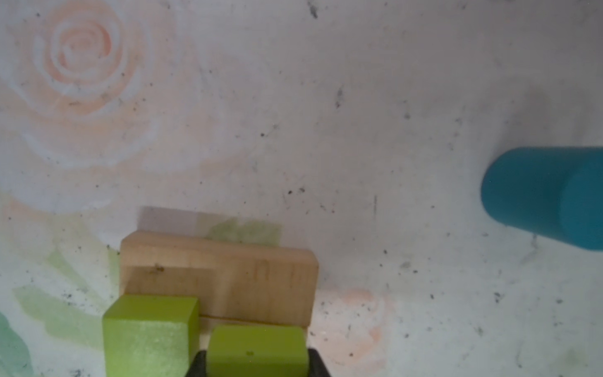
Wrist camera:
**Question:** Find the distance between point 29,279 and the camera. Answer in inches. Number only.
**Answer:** 4.0

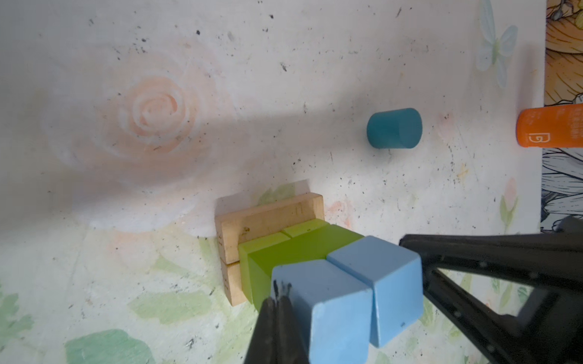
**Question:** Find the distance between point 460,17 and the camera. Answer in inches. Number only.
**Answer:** 10.9

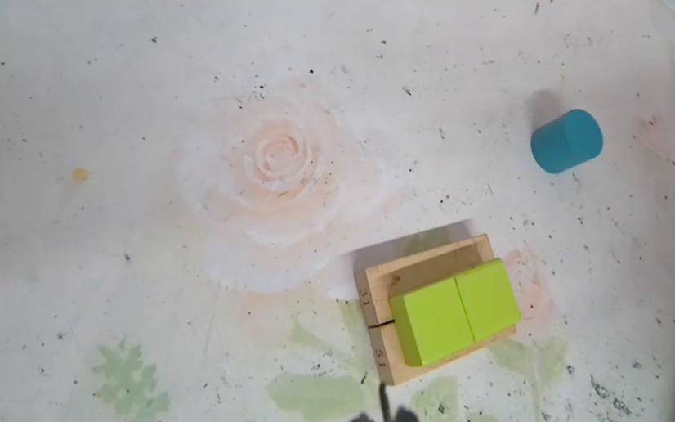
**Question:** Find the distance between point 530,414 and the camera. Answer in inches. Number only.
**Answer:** 11.7

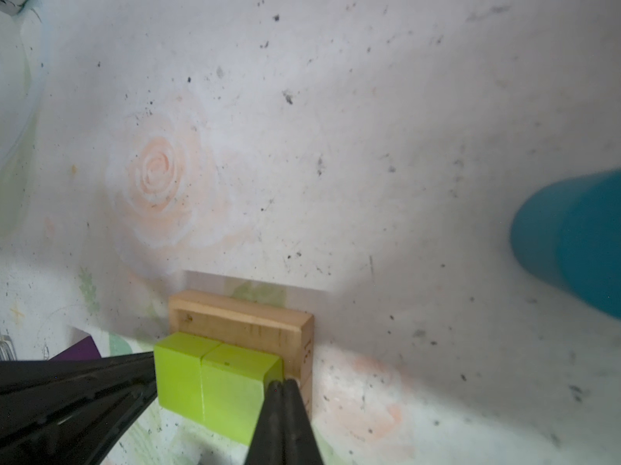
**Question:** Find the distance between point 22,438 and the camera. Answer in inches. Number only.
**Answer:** 3.0

